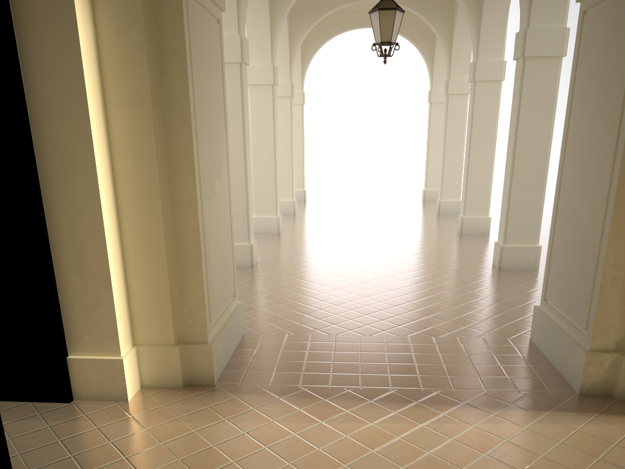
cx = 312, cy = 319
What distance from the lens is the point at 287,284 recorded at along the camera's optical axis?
8.96 m

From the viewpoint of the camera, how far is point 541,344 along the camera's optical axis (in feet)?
20.0

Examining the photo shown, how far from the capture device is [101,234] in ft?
14.9

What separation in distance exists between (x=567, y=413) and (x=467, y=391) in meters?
0.88

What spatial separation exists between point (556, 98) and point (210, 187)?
6.84 m

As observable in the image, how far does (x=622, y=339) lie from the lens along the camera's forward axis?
4906 millimetres

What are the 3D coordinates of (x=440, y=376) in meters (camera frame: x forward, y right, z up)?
(5.46, 1.31, -0.58)

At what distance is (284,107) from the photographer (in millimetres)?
16532

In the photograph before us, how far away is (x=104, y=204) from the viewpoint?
452 cm

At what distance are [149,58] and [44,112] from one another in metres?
0.96

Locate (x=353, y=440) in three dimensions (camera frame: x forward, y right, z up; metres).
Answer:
(4.31, 0.33, -0.97)

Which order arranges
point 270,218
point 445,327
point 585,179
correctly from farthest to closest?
point 270,218 > point 445,327 > point 585,179

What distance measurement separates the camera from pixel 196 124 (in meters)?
4.73

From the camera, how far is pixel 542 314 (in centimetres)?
606

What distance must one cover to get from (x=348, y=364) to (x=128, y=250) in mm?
2508

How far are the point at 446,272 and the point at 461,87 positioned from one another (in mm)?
8914

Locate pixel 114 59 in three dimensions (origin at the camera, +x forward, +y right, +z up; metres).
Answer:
(4.38, -1.62, 2.13)

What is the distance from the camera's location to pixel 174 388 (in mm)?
5243

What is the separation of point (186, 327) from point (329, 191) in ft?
68.4

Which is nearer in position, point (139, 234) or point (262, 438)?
point (262, 438)

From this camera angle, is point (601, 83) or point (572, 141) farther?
point (572, 141)

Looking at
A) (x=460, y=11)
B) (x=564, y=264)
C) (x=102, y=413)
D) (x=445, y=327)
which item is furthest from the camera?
(x=460, y=11)

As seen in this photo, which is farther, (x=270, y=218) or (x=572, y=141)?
(x=270, y=218)
